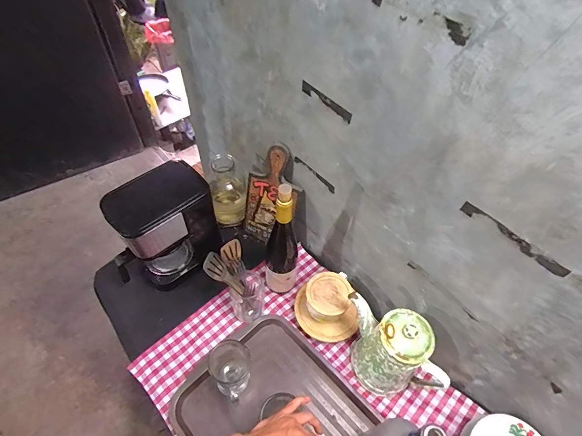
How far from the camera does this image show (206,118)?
1.022 m

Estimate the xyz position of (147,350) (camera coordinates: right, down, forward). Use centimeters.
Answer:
(-31.1, 28.8, 73.9)

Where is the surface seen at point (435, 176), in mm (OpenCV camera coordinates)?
(214, -62, 508)

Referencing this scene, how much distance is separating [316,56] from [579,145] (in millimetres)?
385

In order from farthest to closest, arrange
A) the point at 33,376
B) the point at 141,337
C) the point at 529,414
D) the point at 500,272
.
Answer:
the point at 33,376 > the point at 141,337 > the point at 529,414 > the point at 500,272

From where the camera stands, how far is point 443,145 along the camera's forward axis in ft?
1.544

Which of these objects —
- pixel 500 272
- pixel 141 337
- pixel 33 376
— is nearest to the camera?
pixel 500 272

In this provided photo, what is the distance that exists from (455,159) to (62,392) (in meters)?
1.484

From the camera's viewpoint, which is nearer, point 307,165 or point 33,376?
point 307,165

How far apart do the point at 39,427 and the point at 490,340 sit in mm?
1430

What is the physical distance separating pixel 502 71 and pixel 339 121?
0.275 m

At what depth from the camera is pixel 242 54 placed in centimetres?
71.5

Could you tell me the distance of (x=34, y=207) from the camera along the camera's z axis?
5.265ft

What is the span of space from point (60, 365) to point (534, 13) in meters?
1.629

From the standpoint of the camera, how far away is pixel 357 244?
75.9cm

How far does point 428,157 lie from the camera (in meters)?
0.500

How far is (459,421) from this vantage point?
2.217 feet

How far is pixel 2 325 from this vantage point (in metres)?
1.313

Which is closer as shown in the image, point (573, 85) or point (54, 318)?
point (573, 85)

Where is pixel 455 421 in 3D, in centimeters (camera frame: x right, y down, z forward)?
(32.7, 40.3, 67.6)

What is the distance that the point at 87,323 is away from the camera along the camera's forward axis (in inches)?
53.55

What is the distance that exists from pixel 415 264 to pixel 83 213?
1.588 meters

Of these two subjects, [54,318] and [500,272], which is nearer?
[500,272]
